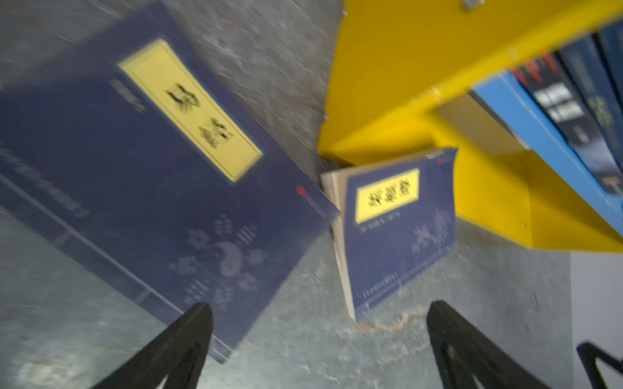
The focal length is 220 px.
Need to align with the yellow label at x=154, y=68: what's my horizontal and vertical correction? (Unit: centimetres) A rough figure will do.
Left: 10 centimetres, up: 9 centimetres.
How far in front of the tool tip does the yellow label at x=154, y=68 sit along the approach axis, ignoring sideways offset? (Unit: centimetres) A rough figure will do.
10 centimetres.
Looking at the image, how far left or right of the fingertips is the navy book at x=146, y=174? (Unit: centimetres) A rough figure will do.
Left: 10 centimetres.
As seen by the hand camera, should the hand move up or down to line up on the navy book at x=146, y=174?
Up.
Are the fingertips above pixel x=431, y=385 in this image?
Yes.
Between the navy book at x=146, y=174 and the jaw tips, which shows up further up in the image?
The navy book at x=146, y=174.
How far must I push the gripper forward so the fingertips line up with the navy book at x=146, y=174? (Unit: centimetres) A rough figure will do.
7 centimetres.
